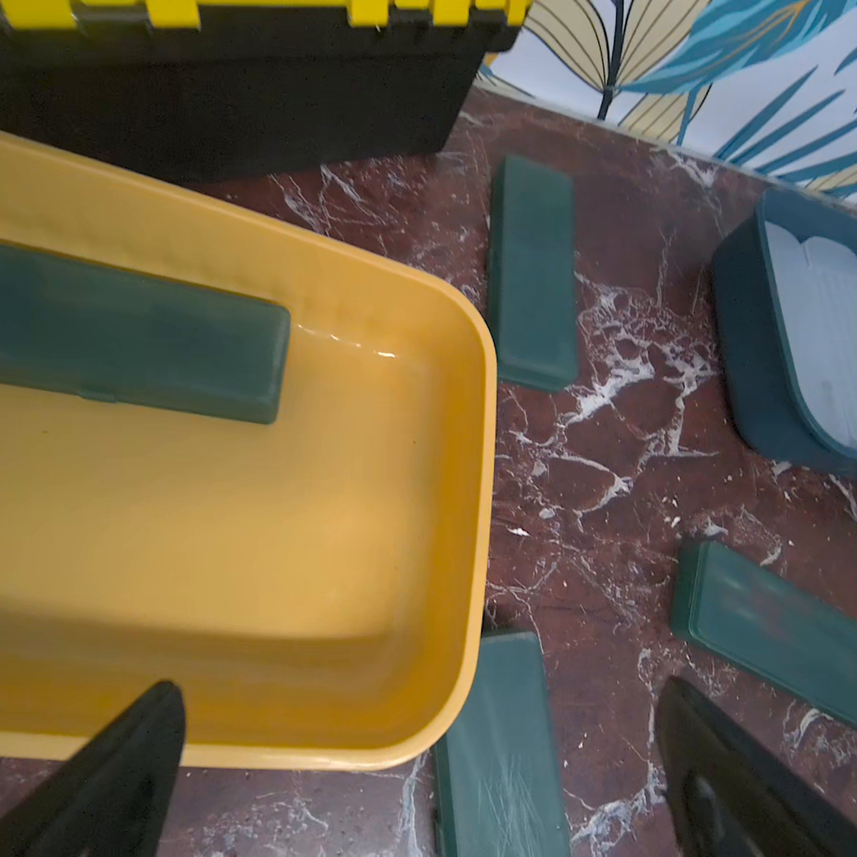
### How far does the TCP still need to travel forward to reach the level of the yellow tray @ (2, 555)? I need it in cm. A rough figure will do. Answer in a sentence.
Along the tool axis, the yellow tray @ (2, 555) sits beyond the tool tip by 13 centimeters.

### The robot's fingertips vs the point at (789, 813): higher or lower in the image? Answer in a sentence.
In the image, the robot's fingertips appear higher than the point at (789, 813).

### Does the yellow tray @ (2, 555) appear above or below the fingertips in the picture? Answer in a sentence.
The yellow tray @ (2, 555) appears above the fingertips in the picture.

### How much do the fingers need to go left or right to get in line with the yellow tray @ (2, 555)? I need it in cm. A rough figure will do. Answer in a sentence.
To line the gripper up with the yellow tray @ (2, 555), it needs to move 21 centimeters left.

